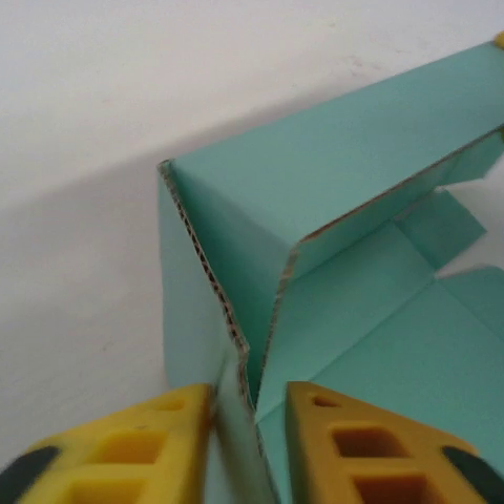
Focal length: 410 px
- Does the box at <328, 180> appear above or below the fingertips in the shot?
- Above
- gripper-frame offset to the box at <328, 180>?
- Right: 16 millimeters / up: 48 millimeters / forward: 14 millimeters
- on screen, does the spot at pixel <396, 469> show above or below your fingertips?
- Below
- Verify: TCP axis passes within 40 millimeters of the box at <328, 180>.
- No
